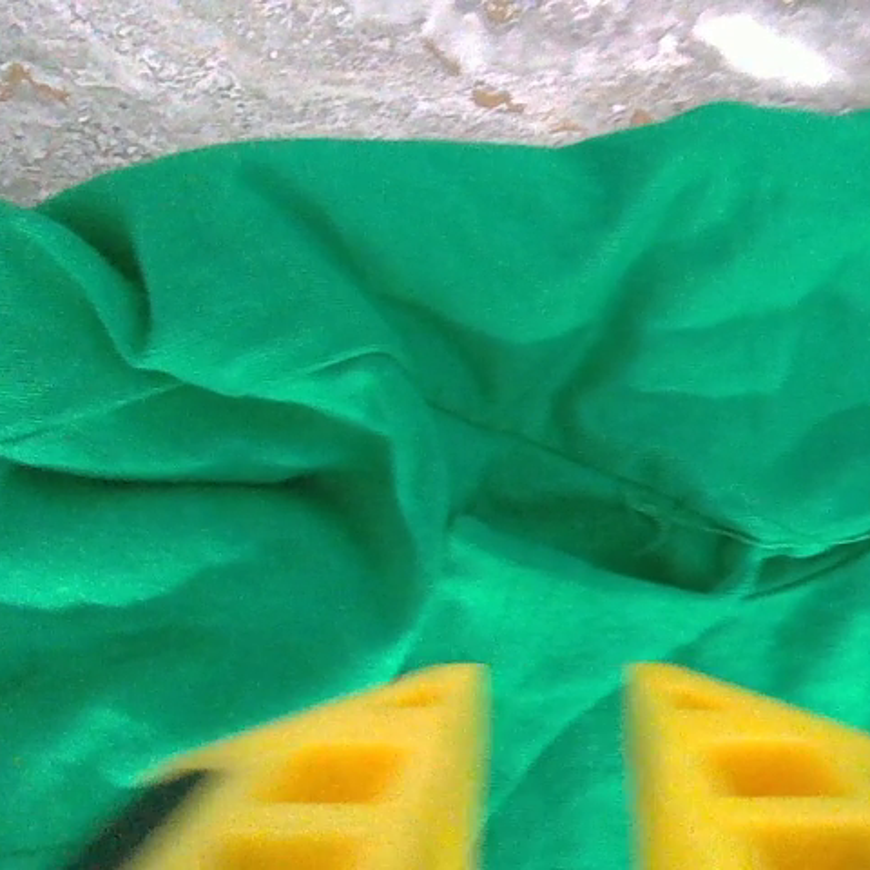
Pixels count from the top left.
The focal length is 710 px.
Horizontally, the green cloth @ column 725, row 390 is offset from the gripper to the right.
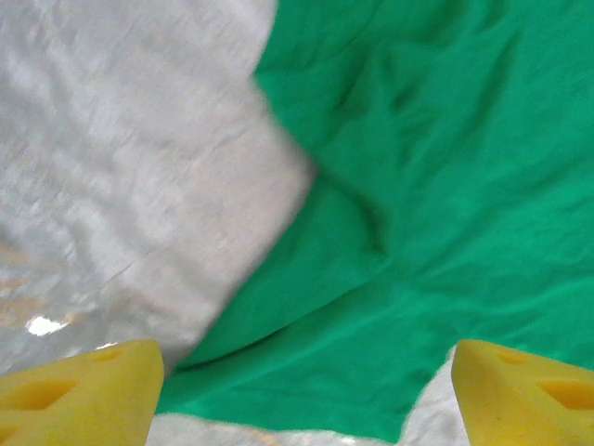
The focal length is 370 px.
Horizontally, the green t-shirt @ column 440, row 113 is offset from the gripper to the right.
